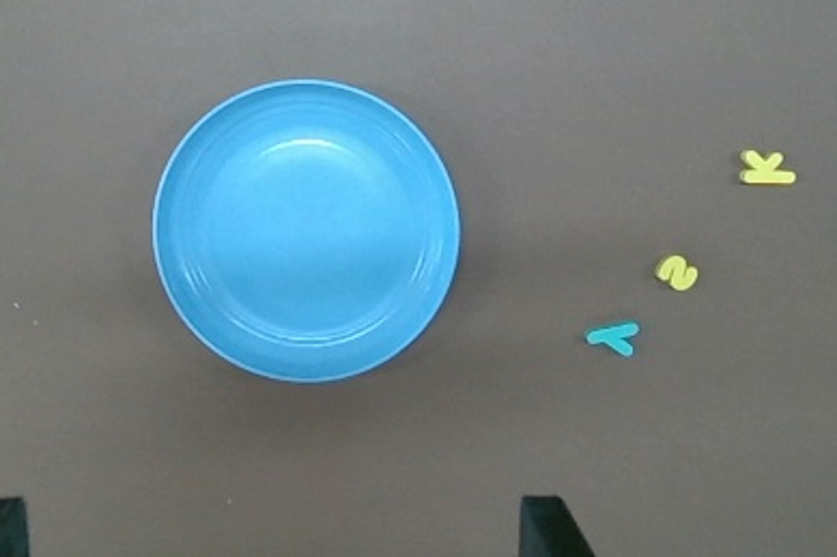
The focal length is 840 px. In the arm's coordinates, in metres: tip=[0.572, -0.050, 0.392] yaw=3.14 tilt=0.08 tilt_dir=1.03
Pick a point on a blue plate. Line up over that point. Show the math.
Blue plate: pixel (306, 224)
Spot straight below the gripper: (337, 204)
Offset right in the picture ≈ -0.020 m
Offset up in the picture ≈ -0.014 m
Picture right, in the arm's axes = (cos(yaw), sin(yaw)) = (cos(3.14), sin(3.14)) = (-1.000, 0.002)
Picture up, in the arm's axes = (-sin(yaw), cos(yaw)) = (-0.002, -1.000)
Move = offset right * picture right + offset up * picture up = -0.020 * (-1.000, 0.002) + (-0.014) * (-0.002, -1.000) = (0.020, 0.014) m
Goal = tip + move = (0.572, -0.050) + (0.020, 0.014) = (0.592, -0.036) m
Length of the move = sqrt(0.020^2 + 0.014^2) = 0.024 m
Already lined up (within 0.02 m)? 0.024 >= 0.02, so no
